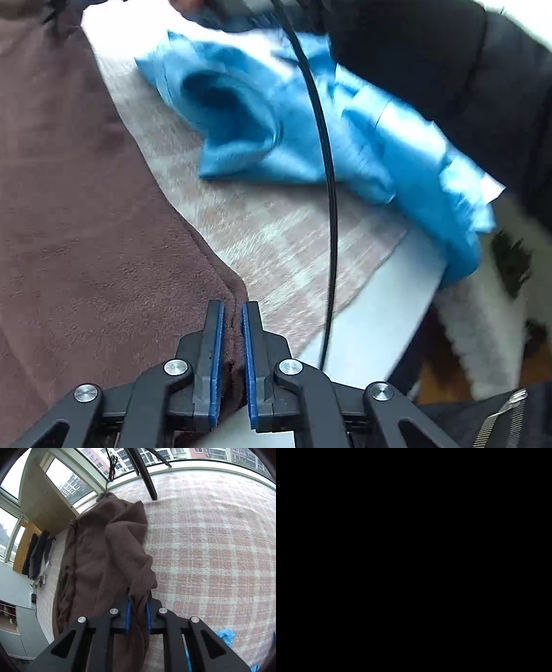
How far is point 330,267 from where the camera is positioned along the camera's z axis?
22.0 cm

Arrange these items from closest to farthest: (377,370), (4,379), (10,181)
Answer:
1. (4,379)
2. (10,181)
3. (377,370)

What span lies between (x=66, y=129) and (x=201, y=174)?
0.339 feet

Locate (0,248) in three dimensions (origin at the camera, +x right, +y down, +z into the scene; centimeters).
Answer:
(-14.3, 1.2, 10.3)

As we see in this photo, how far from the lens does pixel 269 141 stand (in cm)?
20.6

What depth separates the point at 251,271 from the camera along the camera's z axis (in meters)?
0.19

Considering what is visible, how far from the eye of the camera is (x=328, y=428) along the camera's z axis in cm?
5.1

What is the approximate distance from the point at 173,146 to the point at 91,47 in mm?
144

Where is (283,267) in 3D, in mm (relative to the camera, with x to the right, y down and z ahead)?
(6, 30, 201)

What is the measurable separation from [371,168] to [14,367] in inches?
11.26

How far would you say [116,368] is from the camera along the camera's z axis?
10.6 cm

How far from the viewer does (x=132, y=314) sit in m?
0.12

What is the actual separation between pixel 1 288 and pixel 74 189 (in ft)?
0.24

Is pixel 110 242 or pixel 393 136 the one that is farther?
pixel 393 136

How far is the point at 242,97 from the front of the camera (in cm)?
20.7

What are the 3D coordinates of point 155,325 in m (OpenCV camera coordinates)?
(-0.057, 0.049, 0.127)

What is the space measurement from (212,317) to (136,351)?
4.9 cm

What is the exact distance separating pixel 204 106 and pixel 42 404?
0.22 m

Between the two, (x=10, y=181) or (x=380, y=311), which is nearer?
(x=10, y=181)

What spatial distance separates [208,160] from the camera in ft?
0.65

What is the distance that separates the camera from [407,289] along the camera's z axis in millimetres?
258

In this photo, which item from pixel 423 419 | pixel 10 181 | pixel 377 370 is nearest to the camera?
pixel 423 419
